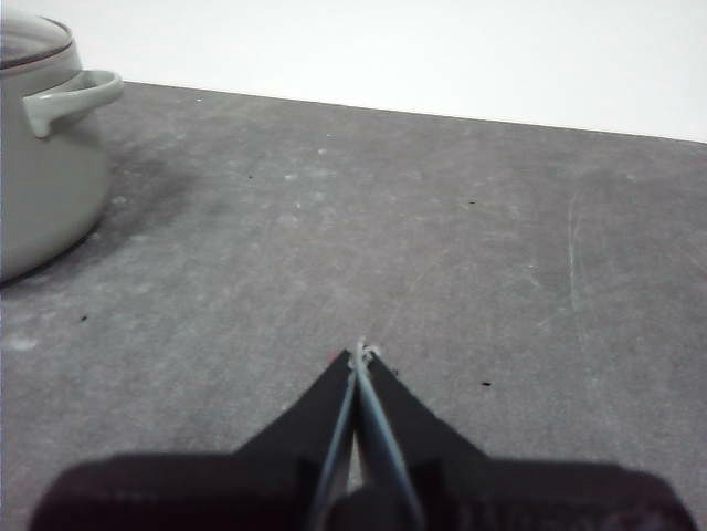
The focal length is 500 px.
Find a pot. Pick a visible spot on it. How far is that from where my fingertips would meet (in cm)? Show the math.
Where the fingertips would meet: at (361, 360), depth: about 13.4 cm
Pot: at (55, 177), depth: about 31.9 cm
Ahead = object depth - fingertip depth = 31.9 - 13.4 = 18.5 cm
Right of the fingertips: about -19.5 cm
Down from the fingertips: about -8.1 cm
Straight-line distance = sqrt(ahead^2 + right^2 + down^2) = sqrt(18.5^2 + (-19.5)^2 + (-8.1)^2) = 28.1 cm
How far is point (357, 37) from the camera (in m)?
0.684
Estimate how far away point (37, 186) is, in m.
0.308
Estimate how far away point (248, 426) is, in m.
0.252
